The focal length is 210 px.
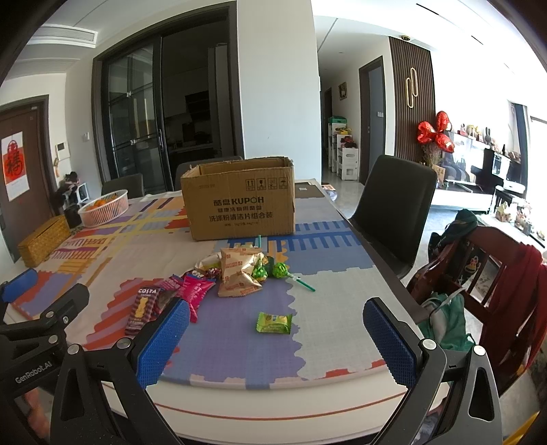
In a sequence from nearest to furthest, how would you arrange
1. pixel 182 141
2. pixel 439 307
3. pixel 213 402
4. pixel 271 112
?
pixel 213 402, pixel 439 307, pixel 271 112, pixel 182 141

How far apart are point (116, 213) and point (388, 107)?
114.39 inches

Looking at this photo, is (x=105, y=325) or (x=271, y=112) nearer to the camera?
(x=105, y=325)

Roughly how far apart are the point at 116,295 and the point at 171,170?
169.9 centimetres

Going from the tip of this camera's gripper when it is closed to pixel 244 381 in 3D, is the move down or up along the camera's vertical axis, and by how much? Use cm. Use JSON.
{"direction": "down", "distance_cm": 11.5}

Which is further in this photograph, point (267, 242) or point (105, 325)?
point (267, 242)

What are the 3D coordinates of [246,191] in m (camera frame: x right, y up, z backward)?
(-0.058, 0.086, -0.400)

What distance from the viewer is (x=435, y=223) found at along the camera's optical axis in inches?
78.20

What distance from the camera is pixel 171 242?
0.462 meters

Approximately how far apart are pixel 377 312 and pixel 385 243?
78.7 cm

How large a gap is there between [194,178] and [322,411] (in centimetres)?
42.0

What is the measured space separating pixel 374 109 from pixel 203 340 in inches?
151.24

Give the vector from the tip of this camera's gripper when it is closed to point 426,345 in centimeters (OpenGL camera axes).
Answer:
(5.7, -0.6, 7.1)

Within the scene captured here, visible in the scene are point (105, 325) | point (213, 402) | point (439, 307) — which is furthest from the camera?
point (439, 307)

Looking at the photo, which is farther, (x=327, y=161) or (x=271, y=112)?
(x=327, y=161)

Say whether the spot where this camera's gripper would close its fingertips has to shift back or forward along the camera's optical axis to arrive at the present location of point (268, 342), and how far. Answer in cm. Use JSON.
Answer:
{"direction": "forward", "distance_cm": 9.9}

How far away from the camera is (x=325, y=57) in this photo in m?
2.639

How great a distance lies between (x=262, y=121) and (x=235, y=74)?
1.436ft

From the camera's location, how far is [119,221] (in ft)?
2.010

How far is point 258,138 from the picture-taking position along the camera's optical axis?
4.778 feet

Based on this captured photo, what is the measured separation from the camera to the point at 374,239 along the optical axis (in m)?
0.841

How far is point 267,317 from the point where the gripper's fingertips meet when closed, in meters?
0.141

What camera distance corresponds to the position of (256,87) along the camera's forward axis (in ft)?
4.137

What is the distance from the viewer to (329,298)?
0.291m

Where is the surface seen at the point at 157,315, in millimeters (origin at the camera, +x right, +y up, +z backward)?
(-175, -117, -259)

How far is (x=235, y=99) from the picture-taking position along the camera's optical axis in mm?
1300

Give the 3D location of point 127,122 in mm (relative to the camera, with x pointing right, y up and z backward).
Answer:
(-1410, 1071, -1407)
